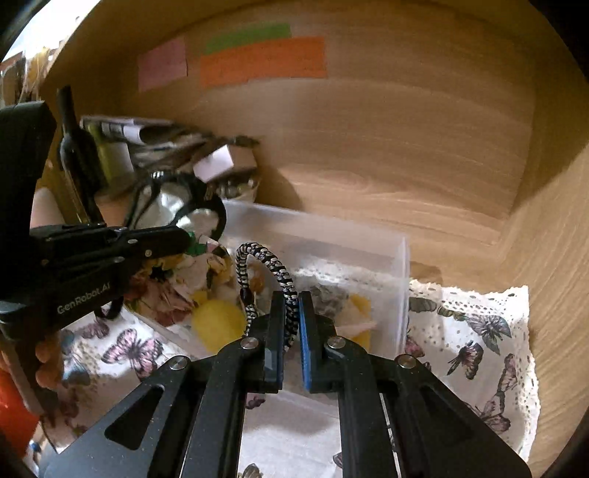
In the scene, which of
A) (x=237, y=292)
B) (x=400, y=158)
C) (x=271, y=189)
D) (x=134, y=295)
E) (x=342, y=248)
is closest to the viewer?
(x=134, y=295)

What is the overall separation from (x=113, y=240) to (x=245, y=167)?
230 mm

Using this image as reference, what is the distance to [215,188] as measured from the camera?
0.309 metres

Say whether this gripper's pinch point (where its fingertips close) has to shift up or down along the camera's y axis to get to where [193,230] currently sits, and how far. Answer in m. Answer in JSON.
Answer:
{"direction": "up", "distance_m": 0.049}

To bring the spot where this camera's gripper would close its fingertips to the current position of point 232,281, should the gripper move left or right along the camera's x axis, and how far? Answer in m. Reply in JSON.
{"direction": "left", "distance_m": 0.043}

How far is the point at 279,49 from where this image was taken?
226 millimetres

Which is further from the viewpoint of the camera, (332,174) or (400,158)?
(332,174)

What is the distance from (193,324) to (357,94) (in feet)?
1.006

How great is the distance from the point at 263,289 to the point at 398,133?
0.256 metres

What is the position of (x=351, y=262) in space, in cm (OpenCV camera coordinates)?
(7.0, 2.1, 24.5)

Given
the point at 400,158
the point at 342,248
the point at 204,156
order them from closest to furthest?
the point at 342,248 → the point at 400,158 → the point at 204,156

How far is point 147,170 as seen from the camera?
266mm

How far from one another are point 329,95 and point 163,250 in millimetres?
269

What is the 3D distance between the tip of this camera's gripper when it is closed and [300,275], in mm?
118

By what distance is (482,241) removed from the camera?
0.887 ft

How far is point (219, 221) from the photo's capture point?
0.207 m

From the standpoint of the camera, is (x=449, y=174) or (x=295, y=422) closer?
(x=295, y=422)

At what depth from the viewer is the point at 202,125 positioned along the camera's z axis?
1.107 feet

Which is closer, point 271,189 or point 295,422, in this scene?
point 295,422

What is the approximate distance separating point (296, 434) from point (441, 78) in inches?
15.63

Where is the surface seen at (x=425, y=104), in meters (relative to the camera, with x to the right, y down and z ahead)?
(0.174, -0.177, 0.210)

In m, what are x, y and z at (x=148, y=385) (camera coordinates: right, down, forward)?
(-0.044, 0.045, 0.051)

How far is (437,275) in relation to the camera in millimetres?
237

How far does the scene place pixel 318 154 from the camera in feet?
1.018

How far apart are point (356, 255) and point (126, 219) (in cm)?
23.7

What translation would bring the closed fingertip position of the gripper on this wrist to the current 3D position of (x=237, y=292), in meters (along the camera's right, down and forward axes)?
(-0.038, -0.001, 0.032)

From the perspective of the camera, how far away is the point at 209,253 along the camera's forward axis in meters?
0.169
